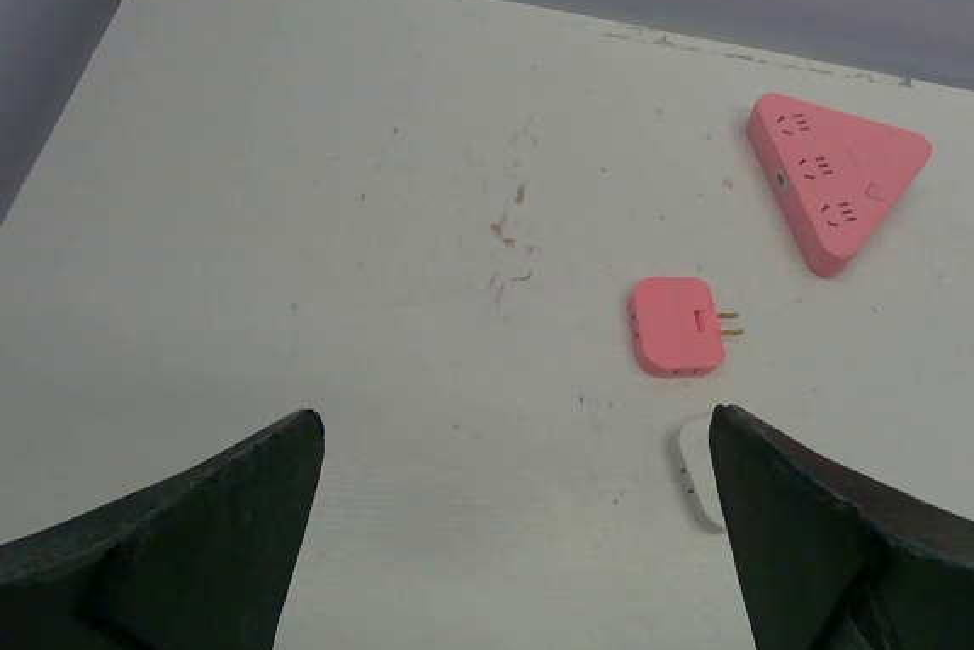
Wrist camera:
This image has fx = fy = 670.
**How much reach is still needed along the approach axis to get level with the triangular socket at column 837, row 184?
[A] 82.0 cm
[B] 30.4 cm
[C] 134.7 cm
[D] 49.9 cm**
[B]

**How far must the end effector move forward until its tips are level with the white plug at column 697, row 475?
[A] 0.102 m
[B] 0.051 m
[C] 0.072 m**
[A]

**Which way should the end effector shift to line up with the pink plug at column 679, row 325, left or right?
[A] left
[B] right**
[B]

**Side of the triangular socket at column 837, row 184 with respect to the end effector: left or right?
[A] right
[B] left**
[A]

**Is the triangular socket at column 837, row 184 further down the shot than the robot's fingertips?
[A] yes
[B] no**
[B]

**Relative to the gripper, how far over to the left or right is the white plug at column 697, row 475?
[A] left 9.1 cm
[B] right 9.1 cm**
[B]

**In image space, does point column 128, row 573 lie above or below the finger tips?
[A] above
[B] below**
[B]

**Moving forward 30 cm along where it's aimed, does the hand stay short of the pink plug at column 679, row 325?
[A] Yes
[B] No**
[B]

